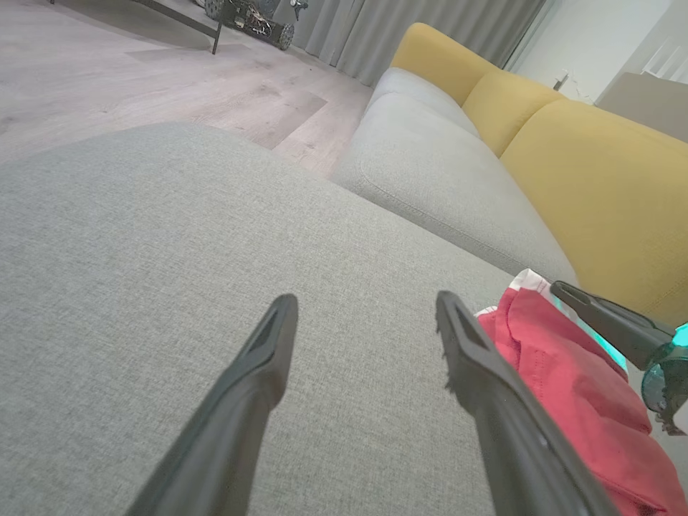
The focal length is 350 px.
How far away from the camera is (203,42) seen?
6.971ft

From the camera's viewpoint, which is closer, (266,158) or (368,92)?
(266,158)

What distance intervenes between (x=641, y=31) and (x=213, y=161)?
6.823 ft

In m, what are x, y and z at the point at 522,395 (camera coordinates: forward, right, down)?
(0.066, 0.035, 0.027)

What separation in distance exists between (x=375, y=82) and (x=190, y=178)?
364.1cm

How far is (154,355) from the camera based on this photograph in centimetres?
18.4

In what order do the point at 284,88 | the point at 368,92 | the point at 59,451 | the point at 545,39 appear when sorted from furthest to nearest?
the point at 368,92, the point at 545,39, the point at 284,88, the point at 59,451

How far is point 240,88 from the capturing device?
1.77 m

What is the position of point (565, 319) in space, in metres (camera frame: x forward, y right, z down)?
(0.262, 0.174, 0.048)

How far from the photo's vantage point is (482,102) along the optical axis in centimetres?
214.1

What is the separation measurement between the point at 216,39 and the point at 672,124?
2152 millimetres

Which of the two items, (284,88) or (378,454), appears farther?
(284,88)

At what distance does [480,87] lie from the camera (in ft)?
7.83

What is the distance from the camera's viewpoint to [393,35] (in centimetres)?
330.4

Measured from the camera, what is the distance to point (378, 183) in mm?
630

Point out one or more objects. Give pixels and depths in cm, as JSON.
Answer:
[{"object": "yellow backrest", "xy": [621, 186], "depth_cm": 79.0}, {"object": "garment", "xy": [571, 386], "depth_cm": 22.7}]

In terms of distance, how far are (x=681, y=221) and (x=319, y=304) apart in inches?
29.57

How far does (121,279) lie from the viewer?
8.35 inches
